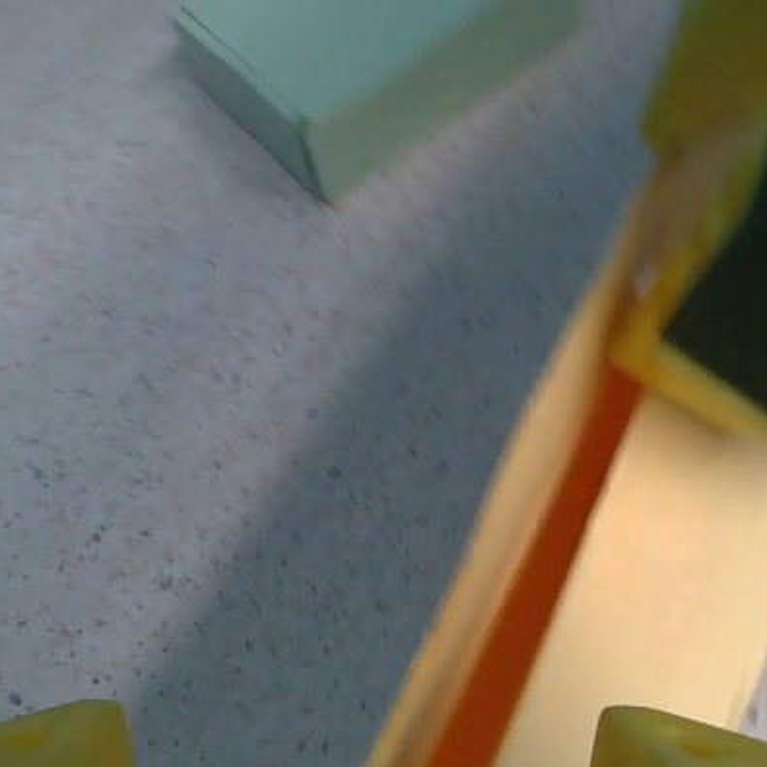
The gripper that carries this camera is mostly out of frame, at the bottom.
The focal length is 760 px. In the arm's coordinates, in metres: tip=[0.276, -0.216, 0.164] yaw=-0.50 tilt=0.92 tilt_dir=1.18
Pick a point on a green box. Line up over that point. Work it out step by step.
Green box: at (369, 68)
Spot straight below the gripper: (392, 763)
Gap right in the picture ≈ -0.012 m
Gap up in the picture ≈ 0.259 m
Picture right, in the arm's axes = (cos(yaw), sin(yaw)) = (cos(-0.50), sin(-0.50)) = (0.878, -0.479)
Picture up, in the arm's axes = (-sin(yaw), cos(yaw)) = (0.479, 0.878)
Move = gap right * picture right + gap up * picture up = -0.012 * (0.878, -0.479) + 0.259 * (0.479, 0.878) = (0.114, 0.233) m
New position = tip + move = (0.276, -0.216) + (0.114, 0.233) = (0.390, 0.017) m
Distance to move = sqrt(0.114^2 + 0.233^2) = 0.259 m
Already lined up (within 0.02 m)? 0.259 >= 0.02, so no
